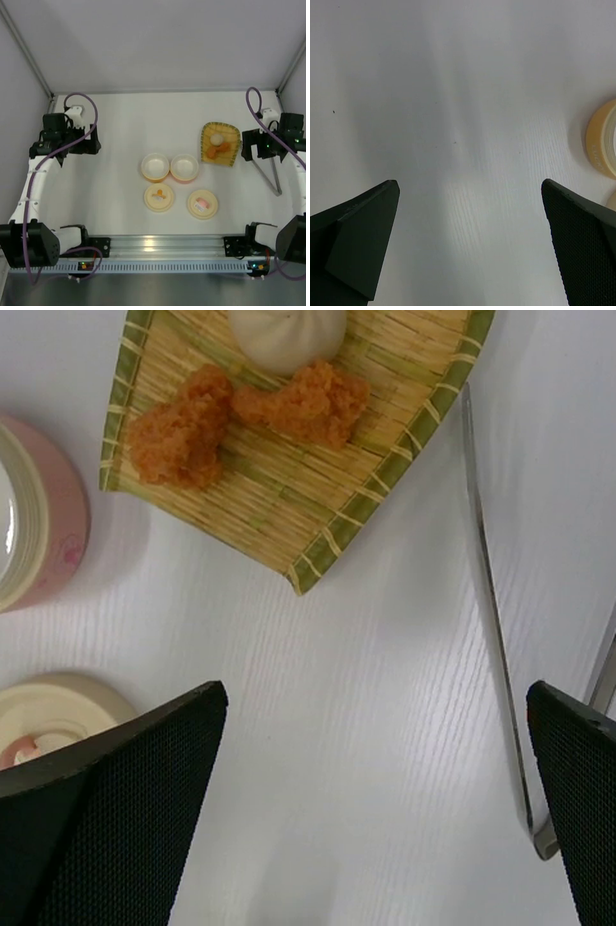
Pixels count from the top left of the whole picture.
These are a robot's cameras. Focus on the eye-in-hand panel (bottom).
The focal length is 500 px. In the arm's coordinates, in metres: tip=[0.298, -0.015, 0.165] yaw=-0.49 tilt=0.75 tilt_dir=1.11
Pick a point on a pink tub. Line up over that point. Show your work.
Pink tub: at (39, 515)
Where the gripper would land: (383, 623)
Gap right in the picture ~ -0.176 m
Gap up in the picture ~ 0.060 m
Picture right, in the arm's axes = (cos(yaw), sin(yaw)) = (cos(-0.49), sin(-0.49)) = (0.882, -0.471)
Picture up, in the arm's axes = (-sin(yaw), cos(yaw)) = (0.471, 0.882)
Move = gap right * picture right + gap up * picture up = -0.176 * (0.882, -0.471) + 0.060 * (0.471, 0.882) = (-0.127, 0.136) m
New position = tip + move = (0.298, -0.015) + (-0.127, 0.136) = (0.171, 0.121) m
Length of the move = sqrt((-0.127)**2 + 0.136**2) = 0.186 m
Lined up before the move (within 0.02 m)? 0.186 >= 0.02, so no
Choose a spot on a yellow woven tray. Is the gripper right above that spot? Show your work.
Yellow woven tray: at (360, 490)
Where the gripper would land: (383, 623)
Gap right in the picture ~ -0.012 m
Gap up in the picture ~ 0.074 m
Picture right, in the arm's axes = (cos(yaw), sin(yaw)) = (cos(-0.49), sin(-0.49)) = (0.882, -0.471)
Picture up, in the arm's axes = (-sin(yaw), cos(yaw)) = (0.471, 0.882)
Move = gap right * picture right + gap up * picture up = -0.012 * (0.882, -0.471) + 0.074 * (0.471, 0.882) = (0.024, 0.071) m
New position = tip + move = (0.298, -0.015) + (0.024, 0.071) = (0.322, 0.056) m
Length of the move = sqrt(0.024**2 + 0.071**2) = 0.075 m
Lined up (within 0.02 m)? 0.075 >= 0.02, so no
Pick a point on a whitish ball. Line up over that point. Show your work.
Whitish ball: at (289, 332)
Where the gripper would land: (383, 623)
Gap right in the picture ~ -0.046 m
Gap up in the picture ~ 0.148 m
Picture right, in the arm's axes = (cos(yaw), sin(yaw)) = (cos(-0.49), sin(-0.49)) = (0.882, -0.471)
Picture up, in the arm's axes = (-sin(yaw), cos(yaw)) = (0.471, 0.882)
Move = gap right * picture right + gap up * picture up = -0.046 * (0.882, -0.471) + 0.148 * (0.471, 0.882) = (0.029, 0.152) m
New position = tip + move = (0.298, -0.015) + (0.029, 0.152) = (0.327, 0.137) m
Length of the move = sqrt(0.029**2 + 0.152**2) = 0.155 m
Lined up before the move (within 0.02 m)? 0.155 >= 0.02, so no
